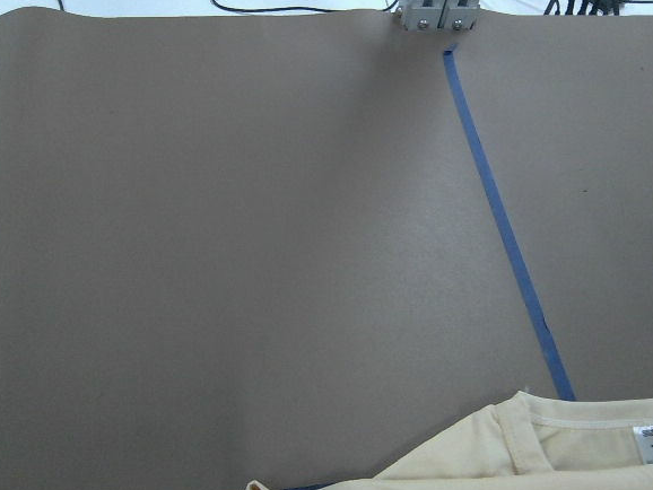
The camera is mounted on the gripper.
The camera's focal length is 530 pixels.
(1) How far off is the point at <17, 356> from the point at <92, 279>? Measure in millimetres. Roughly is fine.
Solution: 59 millimeters
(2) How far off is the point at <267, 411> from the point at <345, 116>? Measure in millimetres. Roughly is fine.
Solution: 237 millimeters
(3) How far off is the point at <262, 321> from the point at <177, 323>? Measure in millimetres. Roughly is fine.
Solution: 50 millimeters
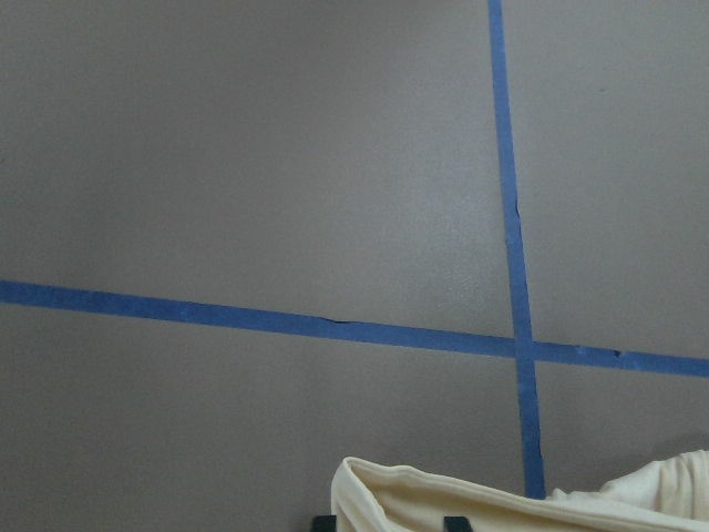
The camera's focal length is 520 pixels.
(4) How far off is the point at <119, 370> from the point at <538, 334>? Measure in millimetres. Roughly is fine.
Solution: 200 millimeters
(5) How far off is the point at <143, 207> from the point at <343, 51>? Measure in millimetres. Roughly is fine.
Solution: 156 millimeters
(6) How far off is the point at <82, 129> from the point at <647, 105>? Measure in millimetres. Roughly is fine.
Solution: 349 millimeters
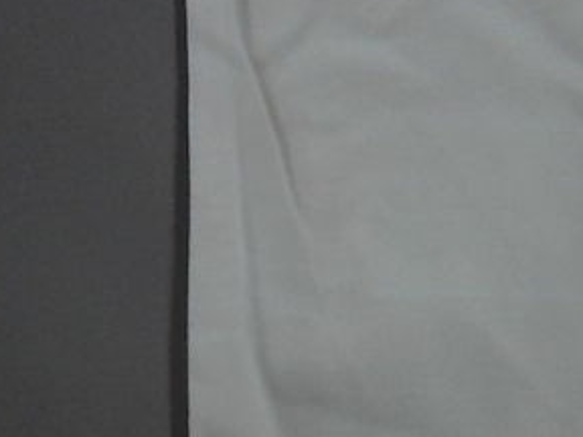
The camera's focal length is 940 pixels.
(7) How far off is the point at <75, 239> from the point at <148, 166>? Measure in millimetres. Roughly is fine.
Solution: 20 millimeters
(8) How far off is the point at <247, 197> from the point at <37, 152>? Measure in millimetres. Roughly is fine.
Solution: 41 millimeters
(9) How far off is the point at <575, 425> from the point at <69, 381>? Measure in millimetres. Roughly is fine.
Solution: 95 millimeters
